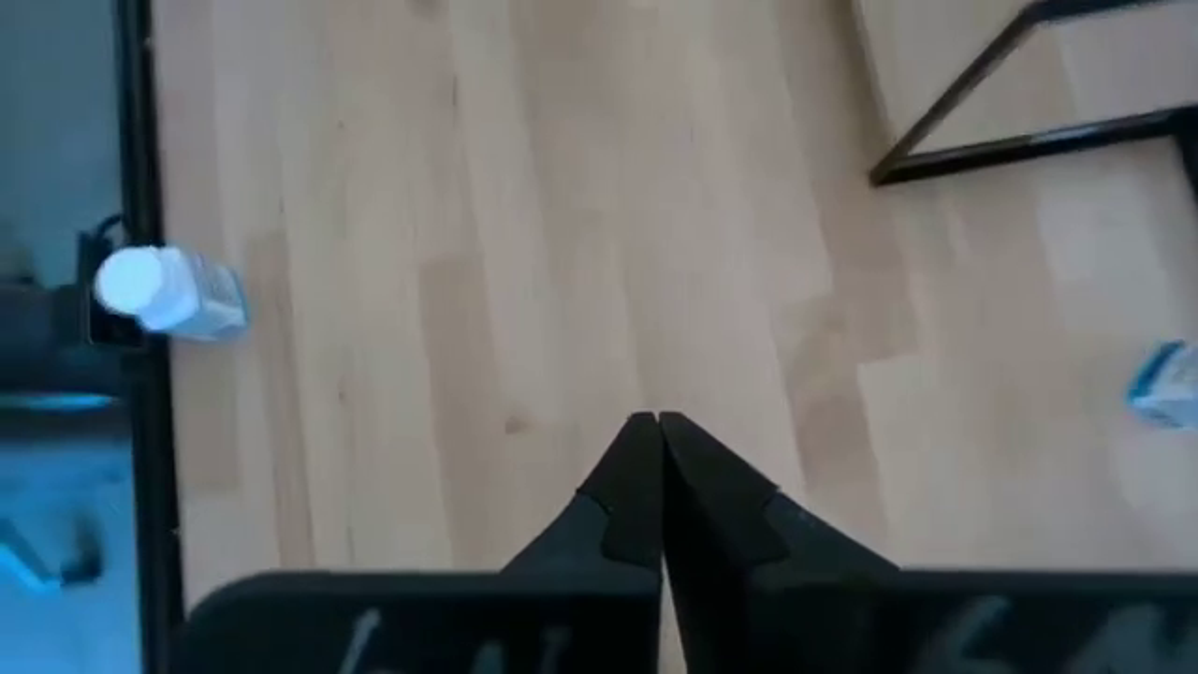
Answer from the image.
object width the white bottle at pixel (160, 287) (cm): 5.3
the white bottle at pixel (160, 287) distance from lens (cm): 35.7
